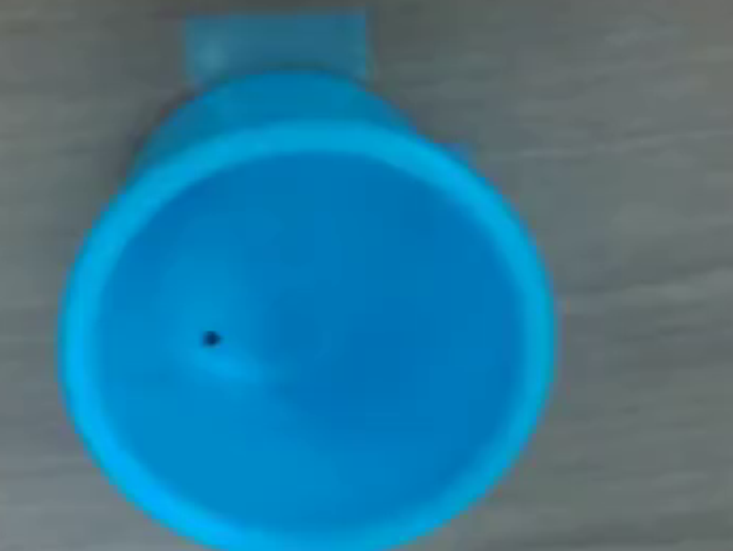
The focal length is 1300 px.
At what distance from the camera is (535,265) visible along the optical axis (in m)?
0.261

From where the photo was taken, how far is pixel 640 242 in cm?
34.4

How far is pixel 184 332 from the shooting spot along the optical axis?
32.9 centimetres

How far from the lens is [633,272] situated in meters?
0.348

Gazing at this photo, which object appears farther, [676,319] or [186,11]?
[676,319]

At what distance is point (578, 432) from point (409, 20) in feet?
0.412

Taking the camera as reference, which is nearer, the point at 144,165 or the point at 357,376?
the point at 144,165

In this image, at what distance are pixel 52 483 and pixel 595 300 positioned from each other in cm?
15.4

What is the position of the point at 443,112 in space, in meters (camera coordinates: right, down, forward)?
(0.019, -0.041, 0.325)

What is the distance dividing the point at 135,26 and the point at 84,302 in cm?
8.5

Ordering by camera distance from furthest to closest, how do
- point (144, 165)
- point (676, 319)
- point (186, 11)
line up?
point (676, 319), point (186, 11), point (144, 165)

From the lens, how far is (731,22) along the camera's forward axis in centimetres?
32.5

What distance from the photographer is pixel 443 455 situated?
28.7cm

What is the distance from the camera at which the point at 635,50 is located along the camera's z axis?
0.324 meters

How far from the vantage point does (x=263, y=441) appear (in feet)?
1.026

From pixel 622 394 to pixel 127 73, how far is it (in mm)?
159

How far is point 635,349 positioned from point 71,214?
0.154 m

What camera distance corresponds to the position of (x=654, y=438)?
0.368m

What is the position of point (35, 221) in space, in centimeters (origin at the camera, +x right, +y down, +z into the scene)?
(-8.3, -1.4, 32.3)

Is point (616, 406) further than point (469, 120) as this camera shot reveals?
Yes

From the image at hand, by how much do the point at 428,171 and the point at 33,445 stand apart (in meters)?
0.154

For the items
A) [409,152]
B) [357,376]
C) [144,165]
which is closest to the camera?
[409,152]

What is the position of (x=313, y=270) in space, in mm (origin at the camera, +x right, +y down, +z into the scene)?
(-14, -1, 330)
